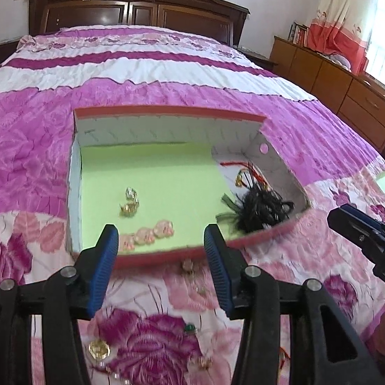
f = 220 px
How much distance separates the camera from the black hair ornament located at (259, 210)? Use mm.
234 millimetres.

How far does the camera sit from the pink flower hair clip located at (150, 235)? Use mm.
208 millimetres.

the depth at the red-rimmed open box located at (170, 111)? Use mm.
245 millimetres.

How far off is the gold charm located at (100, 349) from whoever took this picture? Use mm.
127 millimetres.

